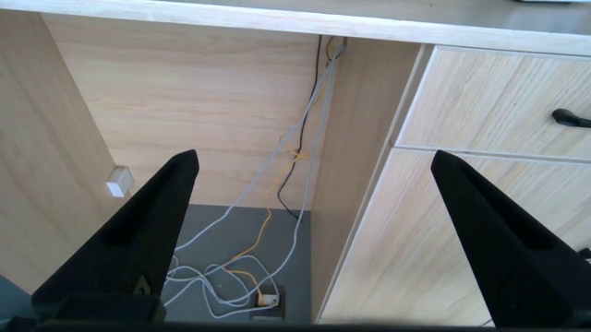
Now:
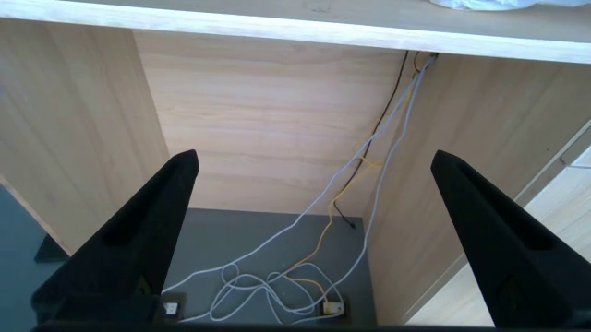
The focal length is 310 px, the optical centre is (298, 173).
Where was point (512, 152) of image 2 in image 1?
[370, 137]
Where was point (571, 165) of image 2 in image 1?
[395, 146]
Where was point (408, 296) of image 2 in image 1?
[323, 287]
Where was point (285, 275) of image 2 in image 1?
[224, 267]
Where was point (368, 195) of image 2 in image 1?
[311, 188]
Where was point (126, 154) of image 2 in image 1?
[40, 142]
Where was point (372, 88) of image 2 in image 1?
[293, 78]
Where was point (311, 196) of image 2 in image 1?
[256, 189]
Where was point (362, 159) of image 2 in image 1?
[298, 151]
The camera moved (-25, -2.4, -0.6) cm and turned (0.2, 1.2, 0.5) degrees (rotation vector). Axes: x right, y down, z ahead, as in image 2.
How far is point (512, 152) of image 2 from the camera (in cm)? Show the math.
In image 1: (370, 137)
Lens distortion: small
With the camera's turn undone = (370, 137) rotated by (-0.2, -1.2, -0.5) degrees = (363, 138)
Shift in x = 363 − 512 = -149 px
Pixels from centre = 363 − 298 = 65 px
Depth = (focal length × move right − pixels from centre × move ahead) ÷ shift = (310 × (-25) − 65 × (-0.6)) ÷ (-149) = (-7750 − (-39)) ÷ (-149) = -7711 ÷ (-149) = 51.8 cm
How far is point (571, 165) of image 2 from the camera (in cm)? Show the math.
In image 1: (395, 146)
Lens distortion: small
With the camera's turn undone = (395, 146) rotated by (-0.2, -1.2, -0.5) degrees = (388, 146)
Shift in x = 388 − 571 = -183 px
Pixels from centre = 388 − 298 = 90 px
Depth = (focal length × move right − pixels from centre × move ahead) ÷ shift = (310 × (-25) − 90 × (-0.6)) ÷ (-183) = (-7750 − (-54)) ÷ (-183) = -7696 ÷ (-183) = 42.1 cm
